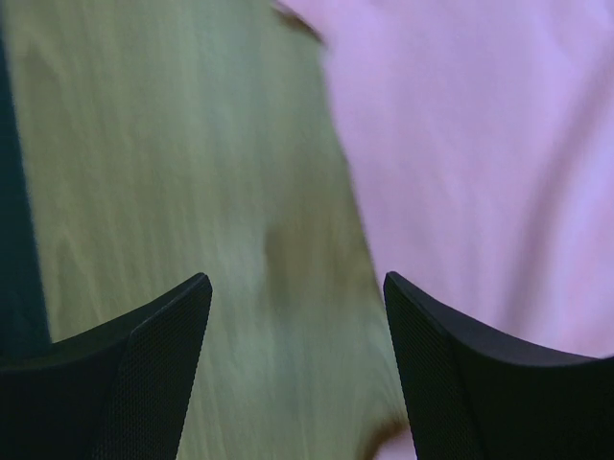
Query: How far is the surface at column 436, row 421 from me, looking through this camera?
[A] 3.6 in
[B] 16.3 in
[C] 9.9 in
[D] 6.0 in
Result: A
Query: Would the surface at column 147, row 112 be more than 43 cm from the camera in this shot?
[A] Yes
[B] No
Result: B
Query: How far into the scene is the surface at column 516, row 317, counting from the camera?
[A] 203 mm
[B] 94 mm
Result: A
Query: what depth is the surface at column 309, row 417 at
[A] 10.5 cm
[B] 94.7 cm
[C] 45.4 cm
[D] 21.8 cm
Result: D
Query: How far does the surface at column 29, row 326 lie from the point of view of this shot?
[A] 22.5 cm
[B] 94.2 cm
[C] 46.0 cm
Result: A
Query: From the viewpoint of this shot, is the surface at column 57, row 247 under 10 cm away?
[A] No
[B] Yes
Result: A
